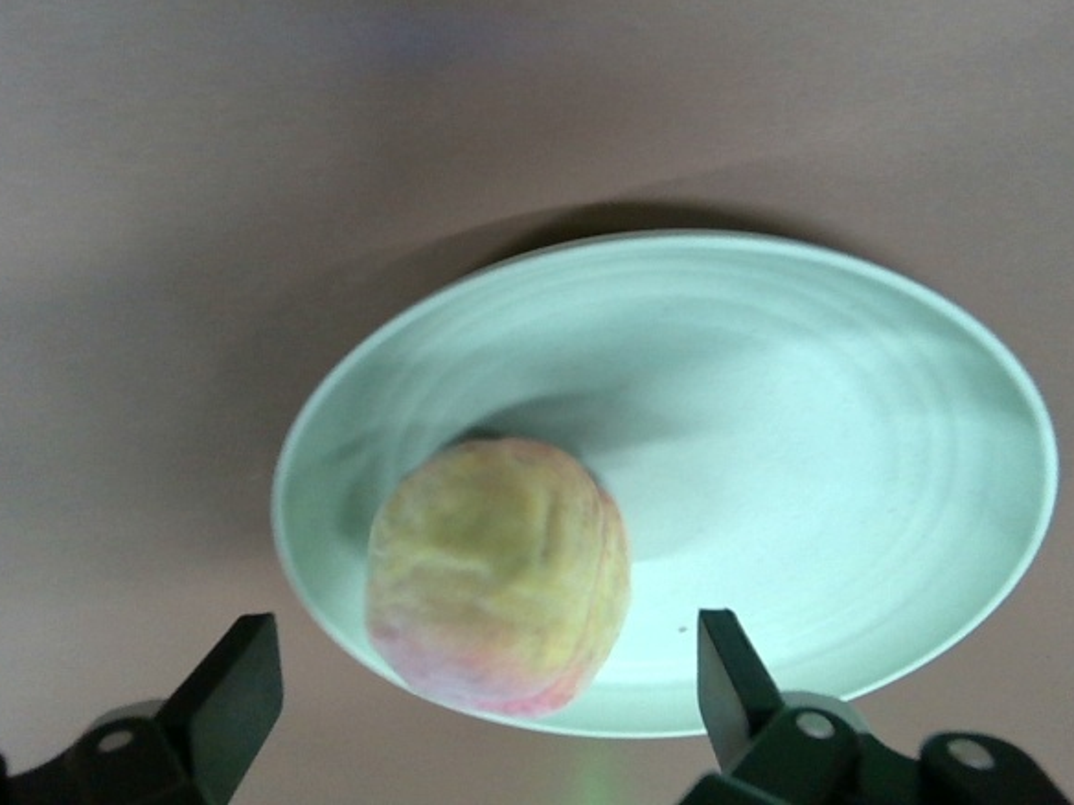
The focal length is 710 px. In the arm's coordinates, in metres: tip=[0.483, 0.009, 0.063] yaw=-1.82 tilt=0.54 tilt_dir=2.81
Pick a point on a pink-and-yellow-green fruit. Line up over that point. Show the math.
Pink-and-yellow-green fruit: pixel (501, 576)
Where the gripper would land: (497, 536)
Error right in the image: about 0.002 m
Error up in the image: about -0.007 m
Image right, in the arm's axes = (cos(yaw), sin(yaw)) = (cos(-1.82), sin(-1.82)) = (-0.247, -0.969)
Image up, in the arm's axes = (-sin(yaw), cos(yaw)) = (0.969, -0.247)
Move = error right * image right + error up * image up = 0.002 * (-0.247, -0.969) + (-0.007) * (0.969, -0.247) = (-0.007, 0.000) m
Goal = tip + move = (0.483, 0.009) + (-0.007, 0.000) = (0.476, 0.009) m
Length of the move = sqrt((-0.007)^2 + 0.000^2) = 0.007 m
Lined up before the move (within 0.02 m)? 0.007 < 0.02, so yes
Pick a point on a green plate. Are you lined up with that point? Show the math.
Green plate: pixel (826, 458)
Where the gripper would land: (497, 536)
Error right in the image: about 0.097 m
Error up in the image: about -0.007 m (as if seen from straight overhead; perspective puts the point's pixel above the landing spot)
Image right, in the arm's axes = (cos(yaw), sin(yaw)) = (cos(-1.82), sin(-1.82)) = (-0.247, -0.969)
Image up, in the arm's axes = (-sin(yaw), cos(yaw)) = (0.969, -0.247)
Move = error right * image right + error up * image up = 0.097 * (-0.247, -0.969) + (-0.007) * (0.969, -0.247) = (-0.031, -0.092) m
Goal = tip + move = (0.483, 0.009) + (-0.031, -0.092) = (0.452, -0.083) m
Length of the move = sqrt((-0.031)^2 + (-0.092)^2) = 0.097 m
Lined up (within 0.02 m)? 0.097 >= 0.02, so no
